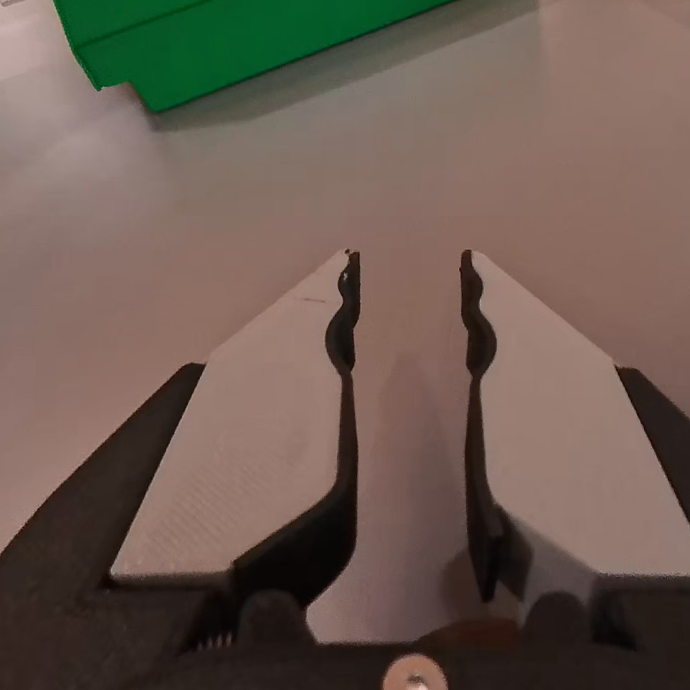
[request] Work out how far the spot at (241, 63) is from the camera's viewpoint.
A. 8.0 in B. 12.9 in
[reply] B.
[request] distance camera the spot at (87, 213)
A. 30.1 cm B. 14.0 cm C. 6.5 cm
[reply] A.
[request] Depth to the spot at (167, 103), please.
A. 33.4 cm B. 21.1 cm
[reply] A.
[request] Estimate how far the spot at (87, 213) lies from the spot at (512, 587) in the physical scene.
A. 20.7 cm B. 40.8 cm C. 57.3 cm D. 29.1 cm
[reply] D.
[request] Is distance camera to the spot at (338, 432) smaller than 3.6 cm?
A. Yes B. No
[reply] B.
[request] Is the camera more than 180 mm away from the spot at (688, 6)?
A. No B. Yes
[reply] B.
